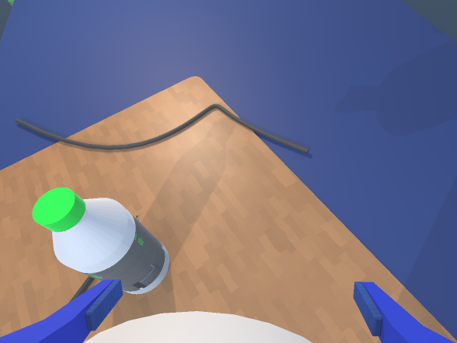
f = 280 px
The side-to-side move that centers the gripper on the bottle at pixel (102,239) is twelve centimetres left.
The side-to-side move that centers the gripper on the spot at pixel (124,197) is eighteen centimetres left.
The side-to-side move that centers the gripper on the spot at pixel (38,306) is twenty-four centimetres left.
The bottle at pixel (102,239) sits twenty-two centimetres from the camera.
Measured along the approach axis, the fingertips are short of the spot at pixel (124,197) by twenty-seven centimetres.
